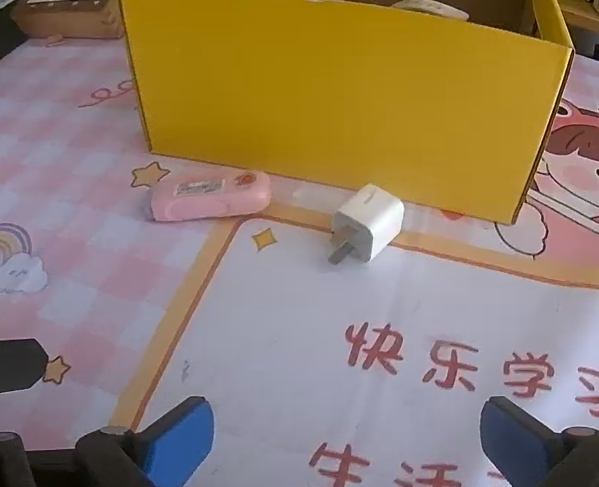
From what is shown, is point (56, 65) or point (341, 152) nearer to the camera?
point (341, 152)

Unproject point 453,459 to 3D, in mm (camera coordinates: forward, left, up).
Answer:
(195, -64, -90)

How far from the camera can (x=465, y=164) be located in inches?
10.52

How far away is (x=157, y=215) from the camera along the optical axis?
287mm

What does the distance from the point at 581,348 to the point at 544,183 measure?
0.129 m

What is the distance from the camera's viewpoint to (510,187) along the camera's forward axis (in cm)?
26.9

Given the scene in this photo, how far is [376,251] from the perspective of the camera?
0.264m

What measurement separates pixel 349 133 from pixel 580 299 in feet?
0.512

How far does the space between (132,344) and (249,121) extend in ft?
0.462

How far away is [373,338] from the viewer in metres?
0.238

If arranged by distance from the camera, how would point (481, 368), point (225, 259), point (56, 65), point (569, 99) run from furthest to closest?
1. point (56, 65)
2. point (569, 99)
3. point (225, 259)
4. point (481, 368)

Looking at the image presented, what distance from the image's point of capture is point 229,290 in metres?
0.258

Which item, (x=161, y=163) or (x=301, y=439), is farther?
(x=161, y=163)

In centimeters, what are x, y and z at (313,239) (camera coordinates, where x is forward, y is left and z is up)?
(28.2, -0.8, 0.2)

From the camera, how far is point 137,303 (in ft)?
0.833

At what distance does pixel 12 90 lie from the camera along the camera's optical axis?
422 mm

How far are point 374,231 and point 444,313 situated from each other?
54mm
